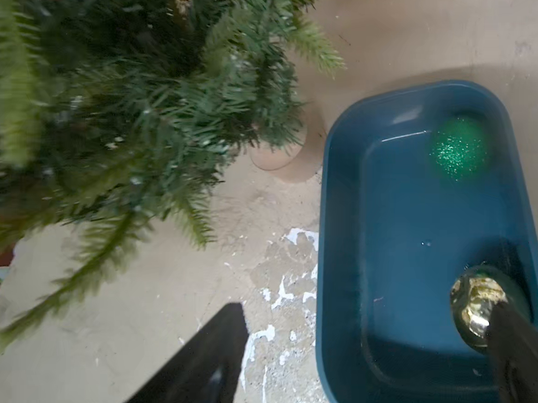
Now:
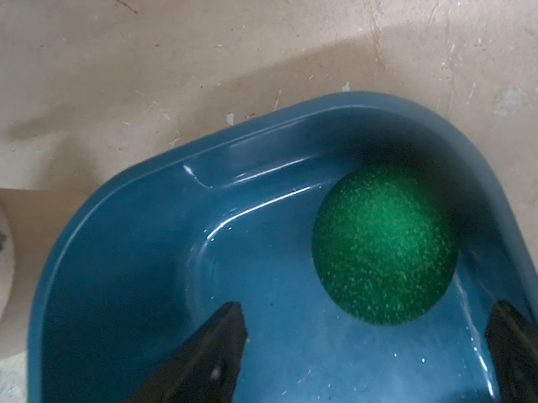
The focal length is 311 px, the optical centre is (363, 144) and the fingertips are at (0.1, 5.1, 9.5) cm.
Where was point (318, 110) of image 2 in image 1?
[439, 85]
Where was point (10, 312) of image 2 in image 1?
[301, 153]
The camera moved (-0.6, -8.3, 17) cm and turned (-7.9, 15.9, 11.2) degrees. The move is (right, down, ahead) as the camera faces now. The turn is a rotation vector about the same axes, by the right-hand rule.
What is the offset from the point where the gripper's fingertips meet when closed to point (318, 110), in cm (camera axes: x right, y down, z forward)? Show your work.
In image 1: (439, 85)
Lens distortion: small, but non-square pixels can throw off triangulation
Depth ≈ 11.1 cm
Right of the camera = (x − centre x) × depth ÷ focal length = (318 − 363) × 11.1 ÷ 311 = -1.6 cm
Down from the camera = (y − centre y) × depth ÷ focal length = (110 − 144) × 11.1 ÷ 311 = -1.2 cm
From the fingertips = (right, down, depth) − fingertips = (-1.6, -1.2, 11.1) − (0.1, 5.1, 9.5) = (-1.7, -6.3, 1.6) cm
Would closing now pinch that exact spot? no
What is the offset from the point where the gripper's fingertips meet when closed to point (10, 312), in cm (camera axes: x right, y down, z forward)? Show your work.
In image 1: (301, 153)
Lens distortion: small
Corrected for the turn = (301, 153) rotated by (7.9, -15.9, -11.2) degrees = (202, 131)
Shift in x = 202 − 10 = 192 px
Pixels from centre = 202 − 363 = -161 px
Depth = (focal length × move right − pixels from centre × move ahead) ÷ shift = (311 × (-0.6) − (-161) × 17) ÷ 192 = (-186.6 − (-2737)) ÷ 192 = 2550.4 ÷ 192 = 13.3 cm
Right of the camera ≈ -15.2 cm
Down from the camera ≈ 6.7 cm
From the fingertips = (right, down, depth) − fingertips = (-15.2, 6.7, 13.3) − (0.1, 5.1, 9.5) = (-15.3, 1.6, 3.8) cm
Would closing now pinch that exact spot? no
